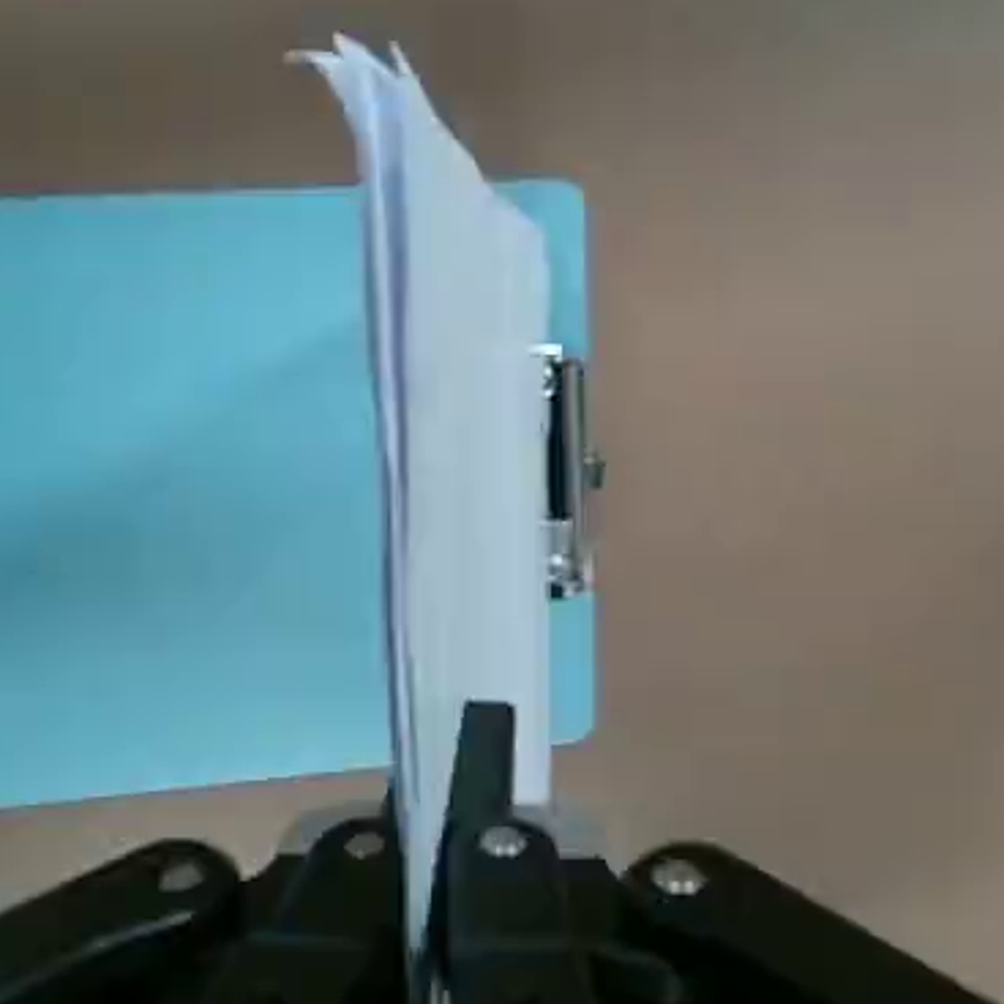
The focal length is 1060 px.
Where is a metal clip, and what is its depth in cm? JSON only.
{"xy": [577, 467], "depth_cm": 40.1}
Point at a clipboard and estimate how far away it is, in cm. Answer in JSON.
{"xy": [36, 467], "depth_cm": 37.2}
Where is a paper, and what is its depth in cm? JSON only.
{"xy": [454, 257], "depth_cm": 14.6}
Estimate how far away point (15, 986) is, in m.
0.087
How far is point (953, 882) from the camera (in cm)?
47.0
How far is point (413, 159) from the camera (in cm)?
12.7
